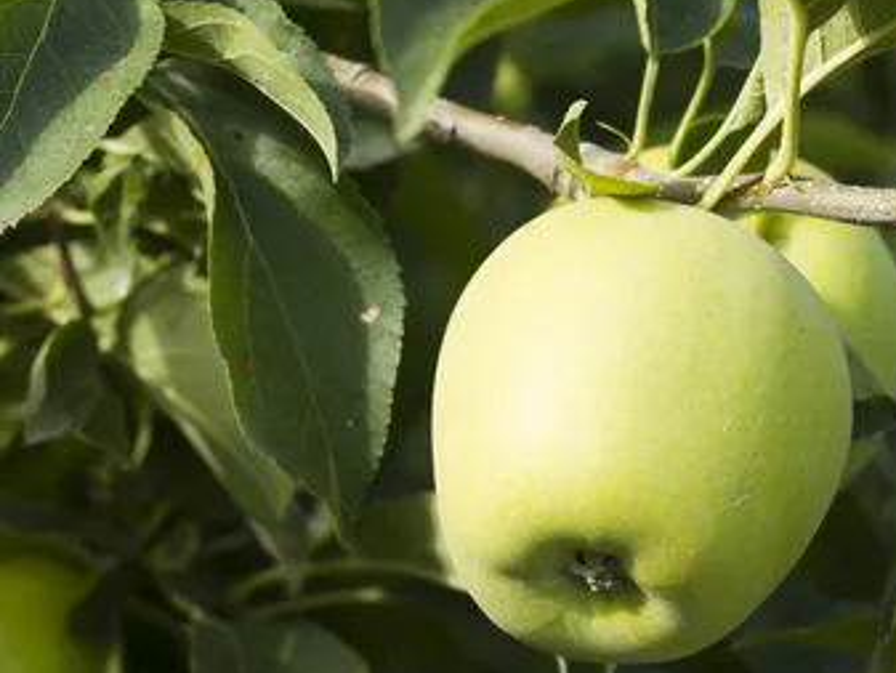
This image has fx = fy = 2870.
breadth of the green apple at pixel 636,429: 7 cm
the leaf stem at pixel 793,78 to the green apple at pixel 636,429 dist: 7 cm
